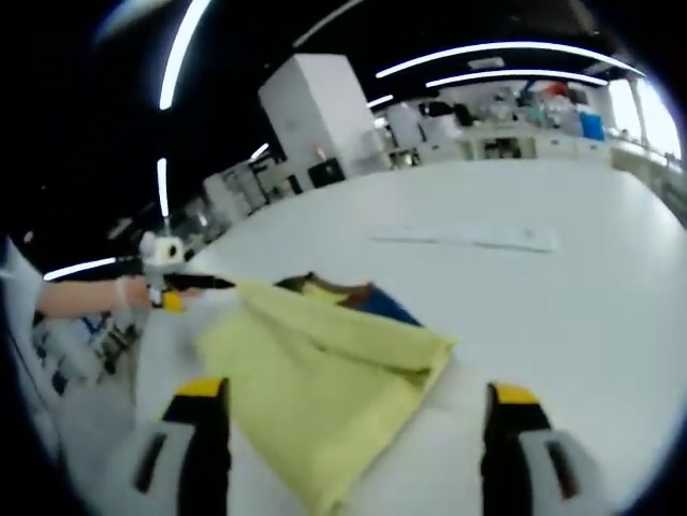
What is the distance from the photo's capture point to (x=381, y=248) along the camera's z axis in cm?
35.9

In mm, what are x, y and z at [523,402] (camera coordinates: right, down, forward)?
(75, 55, 66)

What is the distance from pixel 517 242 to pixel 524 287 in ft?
0.297

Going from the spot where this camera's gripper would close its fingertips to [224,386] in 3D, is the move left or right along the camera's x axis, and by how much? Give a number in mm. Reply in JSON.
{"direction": "left", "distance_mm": 70}

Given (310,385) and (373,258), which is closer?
(310,385)

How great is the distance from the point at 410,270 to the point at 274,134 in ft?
11.271

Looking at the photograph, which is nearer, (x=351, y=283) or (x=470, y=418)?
(x=470, y=418)

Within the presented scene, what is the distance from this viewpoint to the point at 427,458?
0.106 m

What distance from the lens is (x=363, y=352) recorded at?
186 mm

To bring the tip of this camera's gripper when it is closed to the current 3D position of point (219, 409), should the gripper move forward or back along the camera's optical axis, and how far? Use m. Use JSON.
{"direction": "back", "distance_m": 0.061}

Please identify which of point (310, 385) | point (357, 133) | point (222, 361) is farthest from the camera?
point (357, 133)

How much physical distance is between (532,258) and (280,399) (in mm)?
314

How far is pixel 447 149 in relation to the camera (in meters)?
1.764

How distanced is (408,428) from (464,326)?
10.2 cm

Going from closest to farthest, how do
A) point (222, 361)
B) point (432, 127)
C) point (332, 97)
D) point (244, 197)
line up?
1. point (222, 361)
2. point (432, 127)
3. point (332, 97)
4. point (244, 197)

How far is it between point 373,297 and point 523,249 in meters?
0.202

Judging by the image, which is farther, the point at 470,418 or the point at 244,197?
the point at 244,197

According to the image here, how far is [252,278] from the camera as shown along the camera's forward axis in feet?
1.539

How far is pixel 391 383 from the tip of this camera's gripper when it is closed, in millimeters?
36

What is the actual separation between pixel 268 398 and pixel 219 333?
17.8cm

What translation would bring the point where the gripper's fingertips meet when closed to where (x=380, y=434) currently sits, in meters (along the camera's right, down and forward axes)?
(0.007, 0.048, -0.005)

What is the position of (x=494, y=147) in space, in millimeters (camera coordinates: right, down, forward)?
(2772, -2551, 3249)

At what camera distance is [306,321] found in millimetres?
247

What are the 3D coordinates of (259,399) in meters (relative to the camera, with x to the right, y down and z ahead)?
(-0.093, 0.121, 0.187)

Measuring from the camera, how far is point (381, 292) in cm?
24.8

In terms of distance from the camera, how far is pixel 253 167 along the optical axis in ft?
16.838

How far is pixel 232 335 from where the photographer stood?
290 mm
